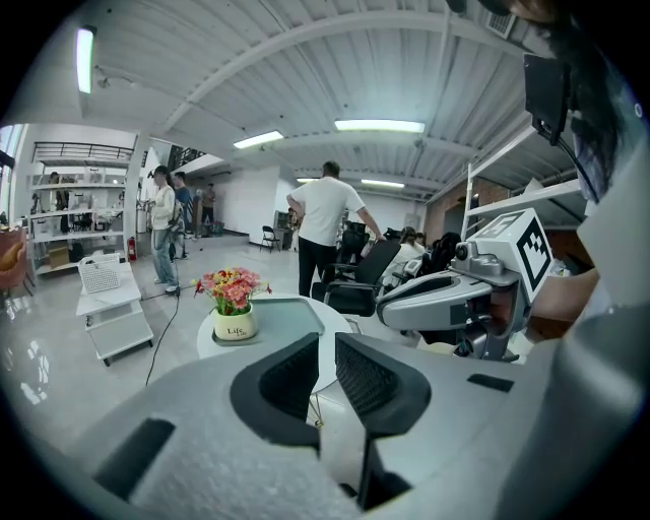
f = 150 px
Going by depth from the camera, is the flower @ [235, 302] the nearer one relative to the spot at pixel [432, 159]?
yes
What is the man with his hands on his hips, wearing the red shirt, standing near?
His shirt is white, not red, and he is standing near a black office chair.
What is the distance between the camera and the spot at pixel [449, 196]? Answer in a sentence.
Along the camera's viewing axis, the spot at pixel [449, 196] is 3.27 m out.
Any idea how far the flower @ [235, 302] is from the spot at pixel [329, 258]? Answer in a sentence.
The segment joining the flower @ [235, 302] and the spot at pixel [329, 258] has a length of 1.27 m.
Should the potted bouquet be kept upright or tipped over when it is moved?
Upright
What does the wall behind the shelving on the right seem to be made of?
Reddish-brown brick
